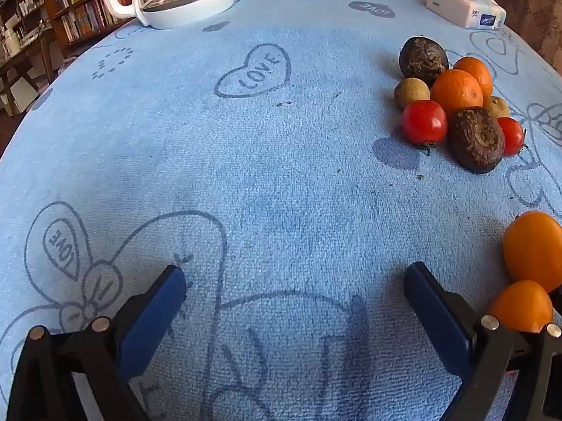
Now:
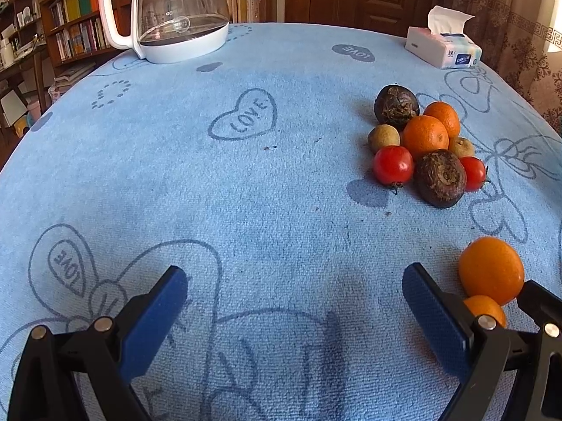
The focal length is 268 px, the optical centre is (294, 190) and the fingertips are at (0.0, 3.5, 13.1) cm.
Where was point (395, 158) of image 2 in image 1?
[426, 113]
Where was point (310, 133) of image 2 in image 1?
[329, 87]
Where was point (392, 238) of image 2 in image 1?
[426, 206]
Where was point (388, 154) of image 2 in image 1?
[418, 109]
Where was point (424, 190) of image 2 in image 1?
[459, 152]
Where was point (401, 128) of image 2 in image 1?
[430, 83]
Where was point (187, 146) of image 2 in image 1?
[191, 106]
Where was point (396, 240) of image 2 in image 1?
[430, 208]
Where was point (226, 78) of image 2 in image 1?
[234, 35]
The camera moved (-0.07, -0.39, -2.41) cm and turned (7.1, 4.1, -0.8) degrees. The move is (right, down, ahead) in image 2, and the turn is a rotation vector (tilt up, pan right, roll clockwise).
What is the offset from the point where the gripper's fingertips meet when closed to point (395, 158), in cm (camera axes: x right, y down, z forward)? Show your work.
Match in image 1: (426, 113)
Lens distortion: too large to triangulate
Estimated depth: about 17.0 cm
Right of the camera: about 6.8 cm
Down from the camera: about -2.2 cm
Offset = (right, down, depth) - fingertips = (6.8, -2.2, 17.0) - (0.0, 3.5, 13.1) = (6.8, -5.7, 3.9) cm
If I closed now, would that point be between the fingertips? no
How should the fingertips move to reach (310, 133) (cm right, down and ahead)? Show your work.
Match in image 1: (329, 87)
Lens distortion: small
Without the rotation = (329, 87) rotated by (-7.1, -4.1, 0.8) degrees = (310, 124)
Parallax in y = 124 - 133 = -9 px, too small to triangulate
Estimated depth: about 21.7 cm
Right of the camera = (x - centre x) * depth / focal length = (310 - 294) * 21.7 / 268 = 1.3 cm
Down from the camera = (y - centre y) * depth / focal length = (133 - 190) * 21.7 / 268 = -4.6 cm
Offset = (right, down, depth) - fingertips = (1.3, -4.6, 21.7) - (0.0, 3.5, 13.1) = (1.3, -8.1, 8.6) cm
If I closed now, would that point be between the fingertips? no
